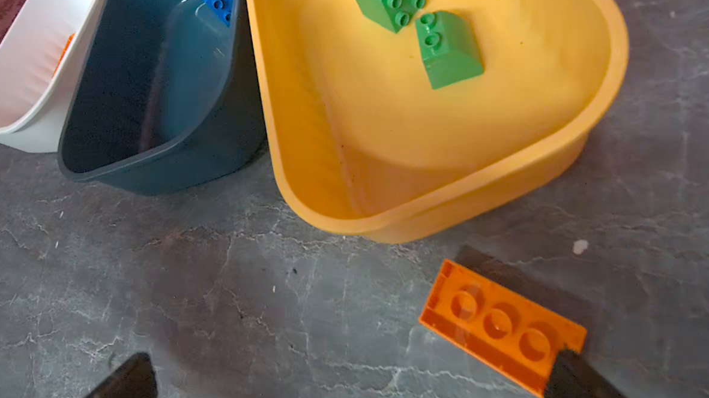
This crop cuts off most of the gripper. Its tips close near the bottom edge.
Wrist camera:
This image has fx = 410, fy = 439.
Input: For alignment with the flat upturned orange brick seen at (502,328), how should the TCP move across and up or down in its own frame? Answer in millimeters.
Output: right 72 millimeters, down 62 millimeters
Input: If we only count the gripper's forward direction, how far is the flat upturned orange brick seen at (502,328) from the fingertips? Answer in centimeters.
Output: about 6.5 centimeters
